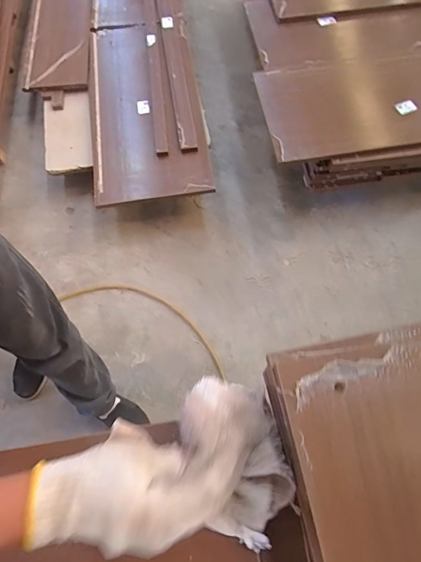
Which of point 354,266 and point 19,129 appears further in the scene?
point 19,129

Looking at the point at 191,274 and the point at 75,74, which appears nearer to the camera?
the point at 191,274

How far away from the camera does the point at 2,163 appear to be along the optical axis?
4.559 feet

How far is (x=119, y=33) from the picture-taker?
1.439 meters

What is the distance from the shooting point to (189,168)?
1.200m

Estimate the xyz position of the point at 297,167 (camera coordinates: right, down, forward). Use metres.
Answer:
(0.325, -0.414, 1.338)

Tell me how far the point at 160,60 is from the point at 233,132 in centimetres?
36.1

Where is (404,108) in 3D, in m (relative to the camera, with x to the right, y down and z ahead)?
(0.627, -0.551, 1.173)

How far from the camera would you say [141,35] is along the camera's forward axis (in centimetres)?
144.6

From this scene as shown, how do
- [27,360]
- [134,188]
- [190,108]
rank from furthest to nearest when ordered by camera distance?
[190,108] → [134,188] → [27,360]

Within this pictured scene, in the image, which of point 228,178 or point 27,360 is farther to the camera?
point 228,178

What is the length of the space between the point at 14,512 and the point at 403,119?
1461 mm

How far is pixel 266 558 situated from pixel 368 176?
116.9 cm

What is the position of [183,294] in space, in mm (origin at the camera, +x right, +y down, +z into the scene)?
(-88, 47, 1173)

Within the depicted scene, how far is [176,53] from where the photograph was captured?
55.34 inches

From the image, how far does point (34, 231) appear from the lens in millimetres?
1301

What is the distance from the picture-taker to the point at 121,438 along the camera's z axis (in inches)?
11.80

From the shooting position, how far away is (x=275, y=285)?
46.58 inches

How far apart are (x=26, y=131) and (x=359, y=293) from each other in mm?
1396

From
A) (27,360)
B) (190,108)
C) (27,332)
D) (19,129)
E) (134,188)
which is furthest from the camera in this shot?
(19,129)

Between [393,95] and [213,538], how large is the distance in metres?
1.422

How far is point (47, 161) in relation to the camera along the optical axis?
127.6 centimetres

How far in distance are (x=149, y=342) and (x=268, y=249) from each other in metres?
0.521
